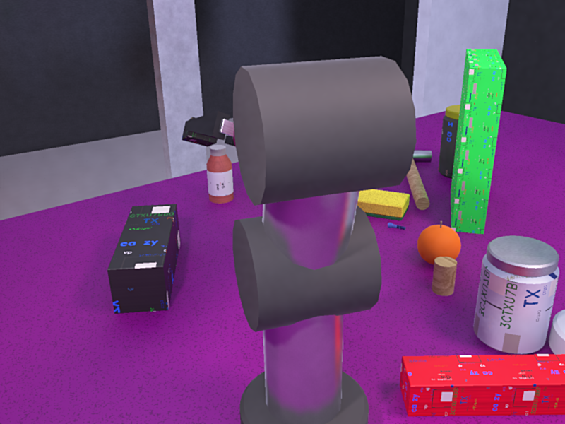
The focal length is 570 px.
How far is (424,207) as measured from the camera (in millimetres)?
1041

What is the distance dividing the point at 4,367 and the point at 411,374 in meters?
0.464

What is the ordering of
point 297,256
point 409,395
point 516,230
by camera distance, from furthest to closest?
point 516,230
point 409,395
point 297,256

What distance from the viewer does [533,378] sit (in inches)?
22.27

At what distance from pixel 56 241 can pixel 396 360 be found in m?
0.610

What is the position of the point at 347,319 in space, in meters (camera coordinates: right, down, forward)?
(0.085, 0.139, 0.735)

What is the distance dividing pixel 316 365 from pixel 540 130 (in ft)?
4.102

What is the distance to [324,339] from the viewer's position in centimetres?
48.4

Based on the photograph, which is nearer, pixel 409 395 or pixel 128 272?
pixel 409 395

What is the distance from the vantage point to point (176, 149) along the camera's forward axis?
220.3cm

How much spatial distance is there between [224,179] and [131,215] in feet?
0.788

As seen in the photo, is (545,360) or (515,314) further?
(515,314)

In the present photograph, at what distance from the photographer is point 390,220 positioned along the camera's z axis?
1.005 meters

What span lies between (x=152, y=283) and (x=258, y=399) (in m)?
0.255

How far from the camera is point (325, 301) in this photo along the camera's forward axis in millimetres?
455

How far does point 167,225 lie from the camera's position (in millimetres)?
844

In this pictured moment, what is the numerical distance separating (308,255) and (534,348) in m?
0.372

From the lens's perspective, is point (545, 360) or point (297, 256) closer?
point (297, 256)

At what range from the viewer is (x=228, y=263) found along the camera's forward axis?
0.876 metres

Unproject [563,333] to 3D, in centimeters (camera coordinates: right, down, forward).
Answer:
(31.8, 13.8, 64.1)

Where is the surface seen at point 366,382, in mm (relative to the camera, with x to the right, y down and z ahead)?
(92, 188, 624)

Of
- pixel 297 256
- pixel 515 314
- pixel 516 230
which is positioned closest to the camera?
pixel 297 256

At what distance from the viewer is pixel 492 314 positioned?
0.652 metres
